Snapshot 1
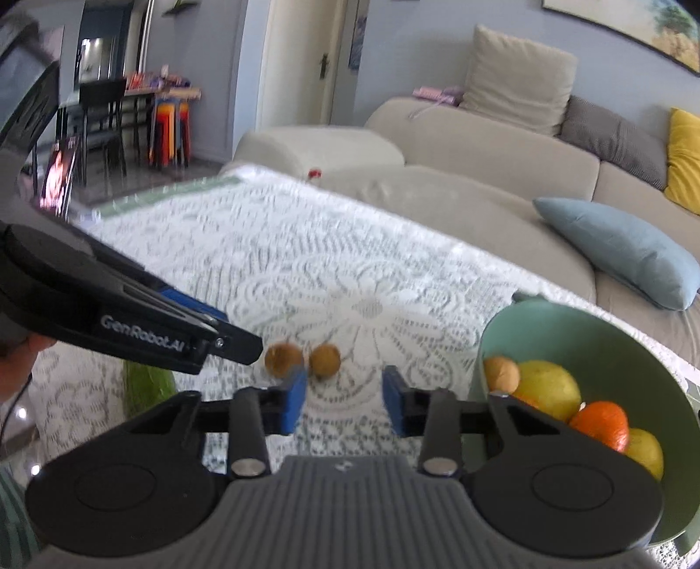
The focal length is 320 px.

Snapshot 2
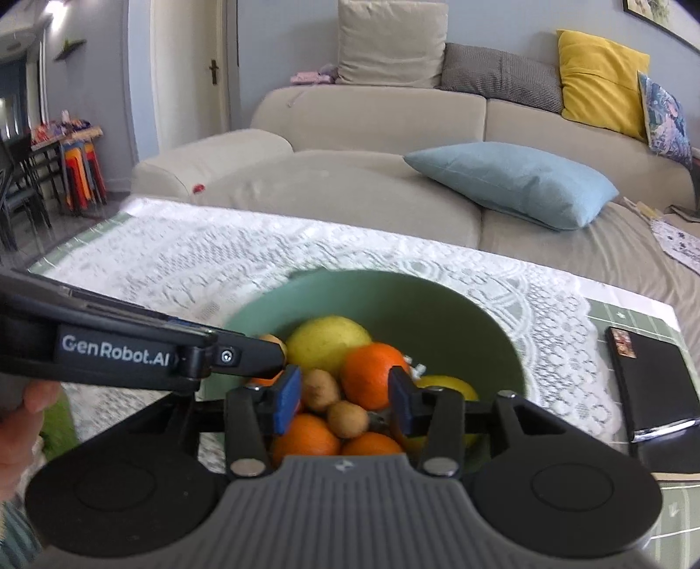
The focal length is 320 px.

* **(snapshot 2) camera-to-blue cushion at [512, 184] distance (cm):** 55.8
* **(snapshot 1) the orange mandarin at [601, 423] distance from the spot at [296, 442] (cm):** 18.4
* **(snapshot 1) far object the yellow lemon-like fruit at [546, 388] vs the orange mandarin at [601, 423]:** yellow lemon-like fruit
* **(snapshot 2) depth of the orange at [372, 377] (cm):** 19.3
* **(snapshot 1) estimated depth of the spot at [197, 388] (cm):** 20.9
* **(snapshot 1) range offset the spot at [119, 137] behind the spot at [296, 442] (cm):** 199.9
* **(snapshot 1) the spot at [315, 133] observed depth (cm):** 97.4
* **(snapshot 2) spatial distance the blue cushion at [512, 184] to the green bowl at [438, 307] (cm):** 46.1
